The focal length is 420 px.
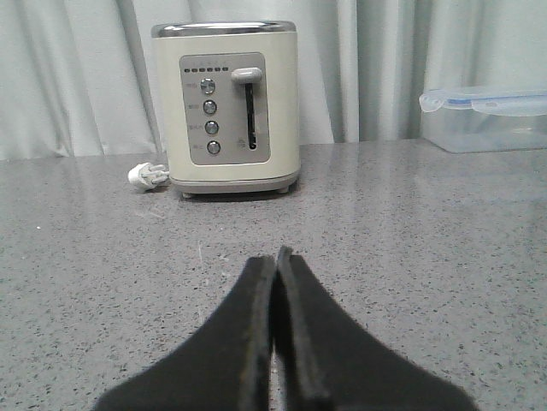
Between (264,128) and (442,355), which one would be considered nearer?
(442,355)

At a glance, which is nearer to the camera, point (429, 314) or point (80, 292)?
point (429, 314)

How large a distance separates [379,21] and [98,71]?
0.436m

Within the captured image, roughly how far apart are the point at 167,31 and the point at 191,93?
0.199 ft

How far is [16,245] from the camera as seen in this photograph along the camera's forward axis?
1.252 feet

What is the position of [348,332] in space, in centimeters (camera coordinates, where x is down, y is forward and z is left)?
(2.6, 7.6, -1.3)

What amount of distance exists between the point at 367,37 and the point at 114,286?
53.6 cm

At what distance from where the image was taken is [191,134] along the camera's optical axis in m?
0.427

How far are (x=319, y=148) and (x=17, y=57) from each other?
47.9cm

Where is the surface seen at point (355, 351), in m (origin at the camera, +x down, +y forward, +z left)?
(0.027, 0.069, -0.013)

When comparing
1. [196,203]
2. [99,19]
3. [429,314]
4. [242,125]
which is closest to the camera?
[429,314]

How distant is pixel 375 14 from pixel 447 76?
15.4 cm

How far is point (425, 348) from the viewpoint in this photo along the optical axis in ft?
0.761

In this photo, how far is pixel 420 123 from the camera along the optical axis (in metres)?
0.726

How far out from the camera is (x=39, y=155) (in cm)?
69.1

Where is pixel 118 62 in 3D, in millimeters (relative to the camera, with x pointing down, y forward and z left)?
(-188, 639, 236)

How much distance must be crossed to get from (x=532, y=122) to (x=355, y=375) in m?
0.618

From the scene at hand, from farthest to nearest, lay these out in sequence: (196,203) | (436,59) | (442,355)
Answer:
(436,59), (196,203), (442,355)

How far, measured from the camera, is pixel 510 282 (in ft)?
0.940

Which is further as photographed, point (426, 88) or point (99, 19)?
point (426, 88)

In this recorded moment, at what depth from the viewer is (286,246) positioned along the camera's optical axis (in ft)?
1.149

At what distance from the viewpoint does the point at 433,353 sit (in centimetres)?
22.8

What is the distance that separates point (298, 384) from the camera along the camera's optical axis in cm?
6.5
